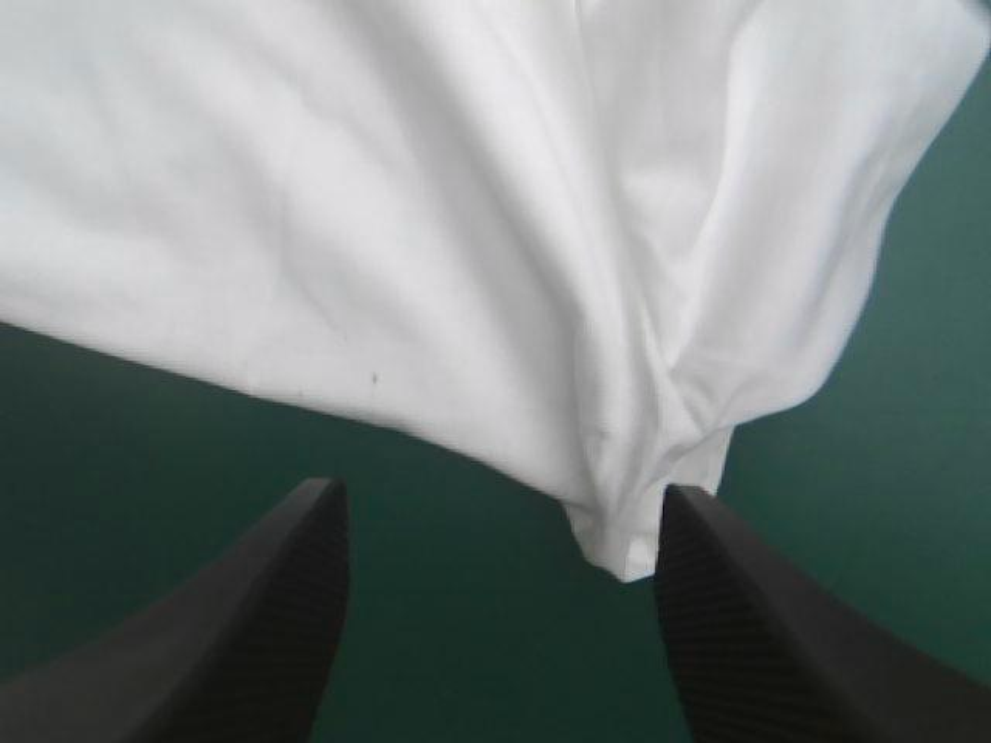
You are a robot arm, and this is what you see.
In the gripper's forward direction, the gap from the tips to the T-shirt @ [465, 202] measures 11 cm.
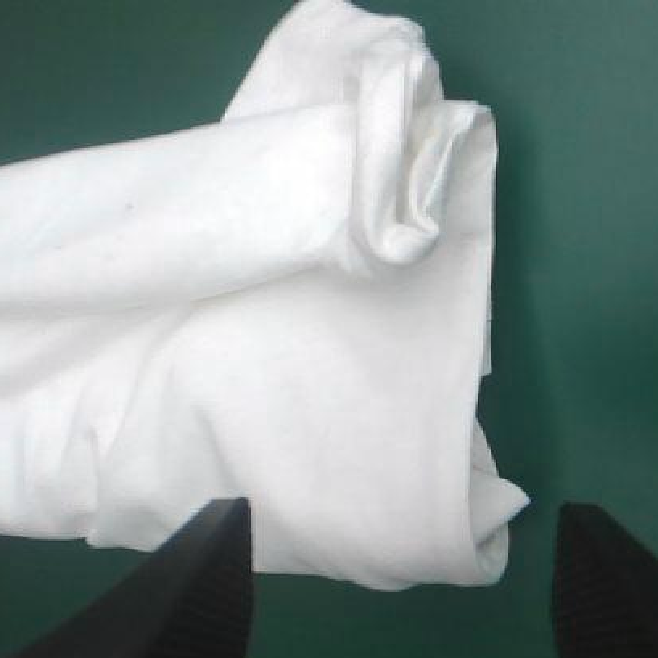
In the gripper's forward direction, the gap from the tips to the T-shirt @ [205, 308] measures 12 cm.
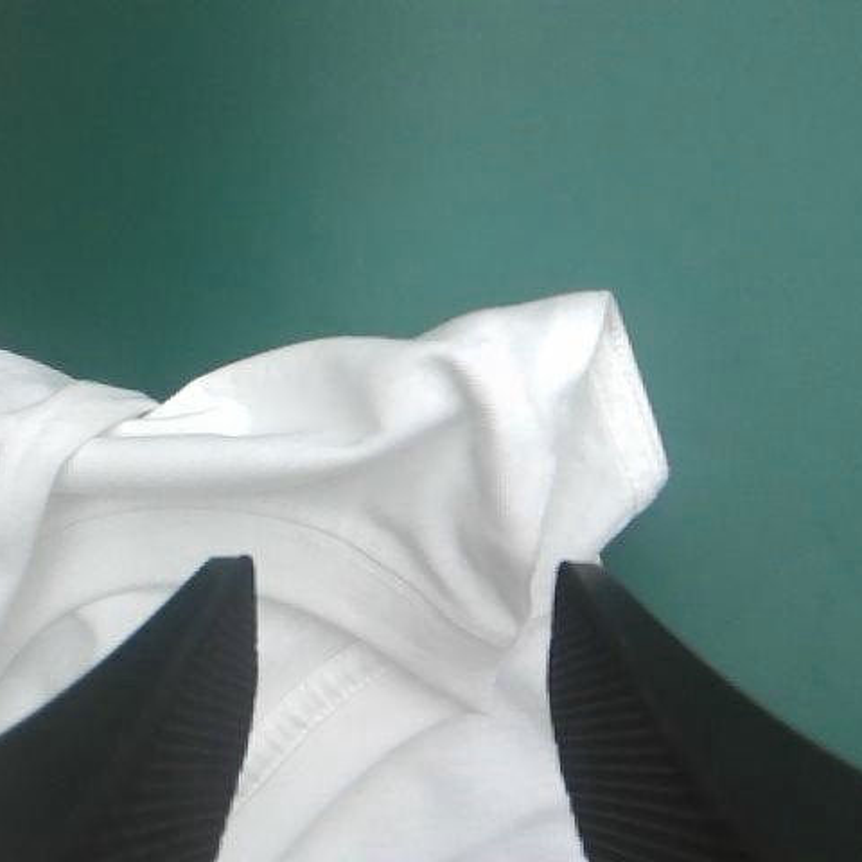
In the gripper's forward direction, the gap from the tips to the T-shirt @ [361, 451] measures 9 cm.
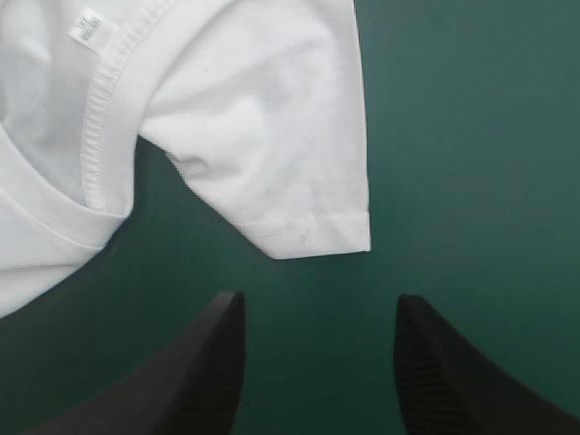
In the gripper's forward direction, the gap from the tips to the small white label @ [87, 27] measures 15 cm.
